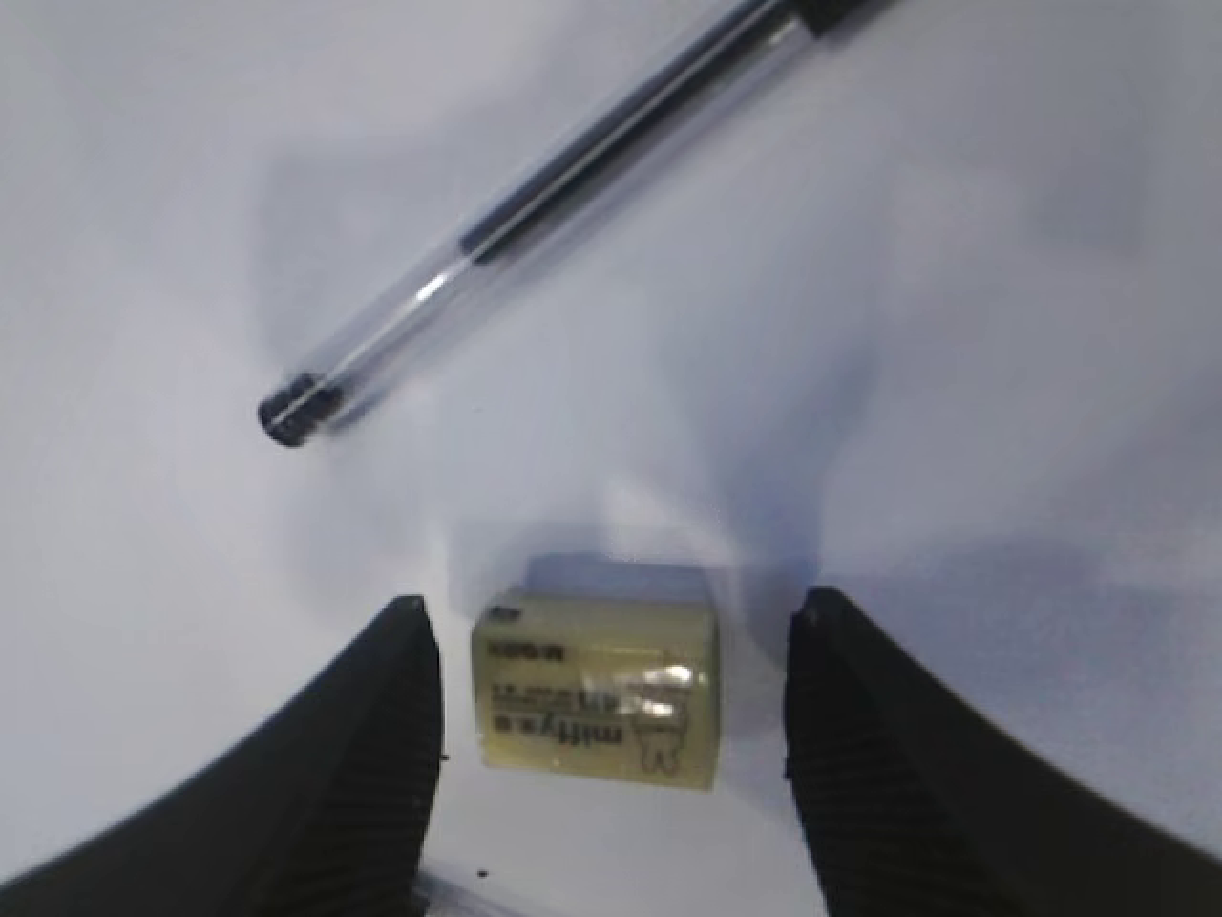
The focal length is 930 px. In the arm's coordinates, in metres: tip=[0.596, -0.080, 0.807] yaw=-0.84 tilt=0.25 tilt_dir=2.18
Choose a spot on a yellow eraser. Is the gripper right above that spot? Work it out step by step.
Yellow eraser: pixel (602, 690)
Going straight down, the gripper lands at: (606, 619)
Gap right in the picture ~ 0.000 m
Gap up in the picture ~ -0.008 m
Picture right, in the arm's axes = (cos(yaw), sin(yaw)) = (cos(-0.84), sin(-0.84)) = (0.667, -0.745)
Picture up, in the arm's axes = (-sin(yaw), cos(yaw)) = (0.745, 0.667)
Move = gap right * picture right + gap up * picture up = 0.000 * (0.667, -0.745) + (-0.008) * (0.745, 0.667) = (-0.006, -0.005) m
New position = tip + move = (0.596, -0.080) + (-0.006, -0.005) = (0.590, -0.085) m
Length of the move = sqrt((-0.006)**2 + (-0.005)**2) = 0.008 m
Lined up (within 0.02 m)? 0.008 < 0.02, so yes
